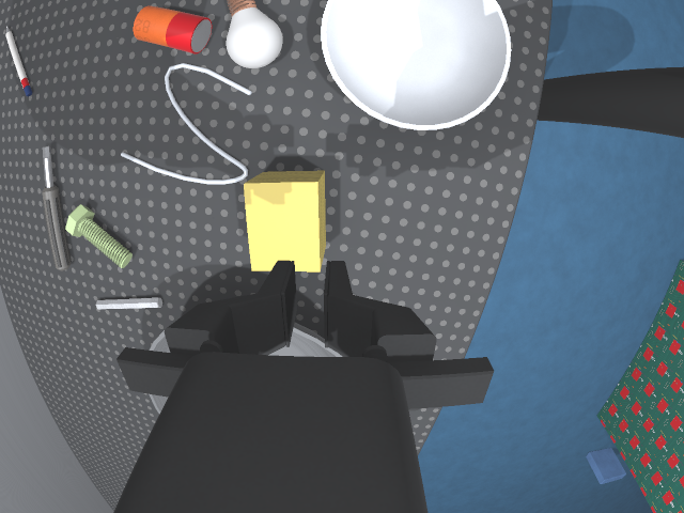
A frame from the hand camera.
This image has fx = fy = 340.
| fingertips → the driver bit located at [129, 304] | 9.1 in |
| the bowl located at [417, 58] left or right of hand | right |
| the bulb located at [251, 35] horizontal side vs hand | left |
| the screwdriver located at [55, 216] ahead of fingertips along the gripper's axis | 4.7 in |
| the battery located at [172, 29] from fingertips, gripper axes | 3.8 in left; 4.8 in up; 4.0 in forward |
